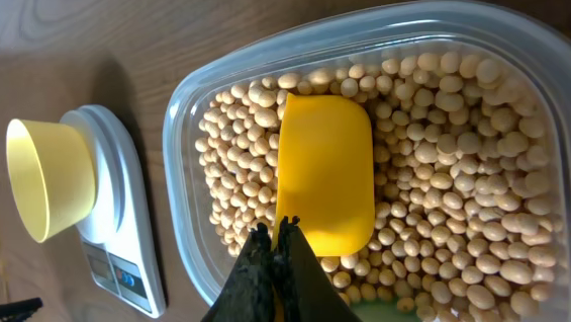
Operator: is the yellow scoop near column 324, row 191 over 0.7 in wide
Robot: Yes
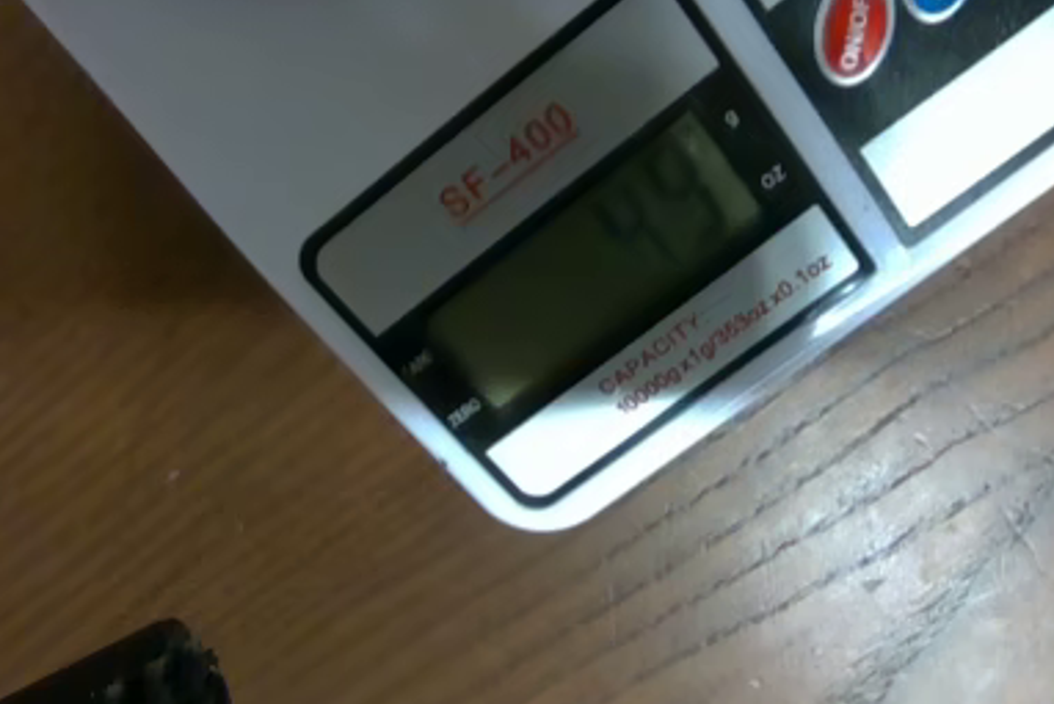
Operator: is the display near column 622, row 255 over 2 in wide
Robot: No
